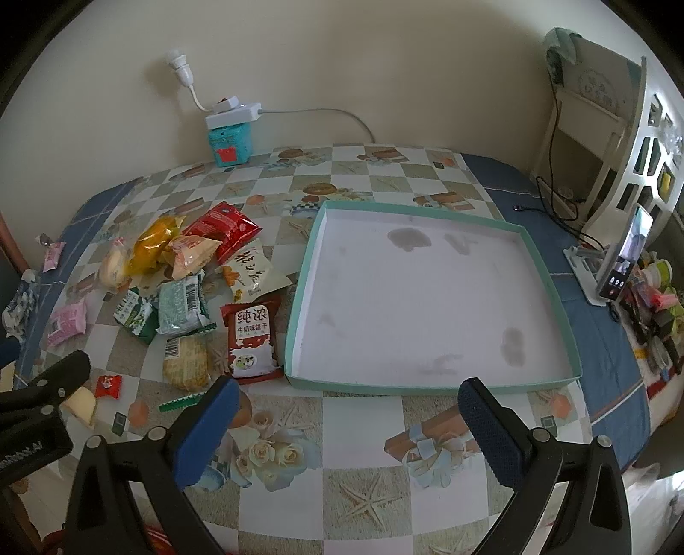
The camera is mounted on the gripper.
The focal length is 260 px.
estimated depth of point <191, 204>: 380 mm
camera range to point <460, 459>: 172 mm
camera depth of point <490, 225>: 318 mm
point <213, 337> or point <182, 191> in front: Point <213, 337>
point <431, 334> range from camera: 242 mm
